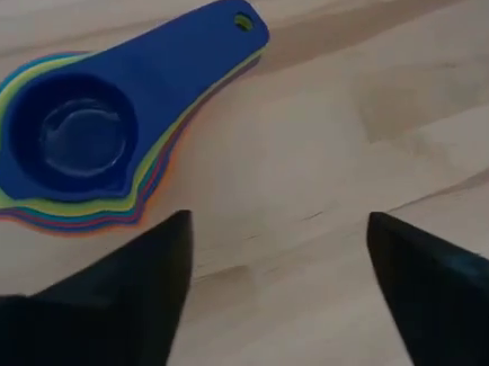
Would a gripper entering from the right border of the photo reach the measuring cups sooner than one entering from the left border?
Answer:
no
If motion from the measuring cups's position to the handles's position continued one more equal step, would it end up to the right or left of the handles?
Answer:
right
